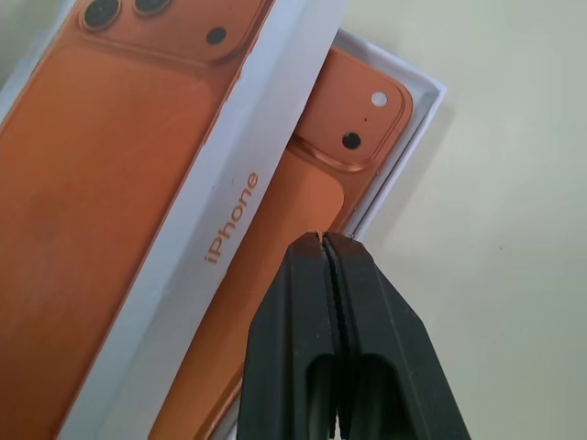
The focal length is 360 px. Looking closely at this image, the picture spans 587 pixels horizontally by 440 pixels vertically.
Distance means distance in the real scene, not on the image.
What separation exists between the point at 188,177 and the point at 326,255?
0.037 m

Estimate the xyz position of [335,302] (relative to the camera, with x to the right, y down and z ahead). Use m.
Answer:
(0.009, 0.016, 0.068)

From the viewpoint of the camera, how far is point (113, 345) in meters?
0.081

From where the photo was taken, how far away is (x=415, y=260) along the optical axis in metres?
0.128

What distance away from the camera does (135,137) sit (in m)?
0.094

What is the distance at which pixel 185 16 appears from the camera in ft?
0.337

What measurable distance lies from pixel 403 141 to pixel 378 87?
2.1 cm

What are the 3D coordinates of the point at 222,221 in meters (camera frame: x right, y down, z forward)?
(-0.017, 0.000, 0.092)

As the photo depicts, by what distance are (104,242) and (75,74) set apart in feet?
0.177

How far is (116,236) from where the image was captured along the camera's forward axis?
0.087m

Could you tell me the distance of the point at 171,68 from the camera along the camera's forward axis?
0.322 feet

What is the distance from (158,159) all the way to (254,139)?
0.081 feet

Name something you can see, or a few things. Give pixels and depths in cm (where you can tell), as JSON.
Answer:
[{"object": "phone", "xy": [345, 115]}, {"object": "white box", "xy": [418, 108], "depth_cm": 13.1}]

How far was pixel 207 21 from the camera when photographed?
0.100m

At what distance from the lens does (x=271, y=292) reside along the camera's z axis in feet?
0.235

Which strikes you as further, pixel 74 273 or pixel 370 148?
pixel 370 148

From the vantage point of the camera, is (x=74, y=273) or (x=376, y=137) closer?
(x=74, y=273)

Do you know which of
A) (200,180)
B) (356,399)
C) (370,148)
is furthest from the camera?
(370,148)
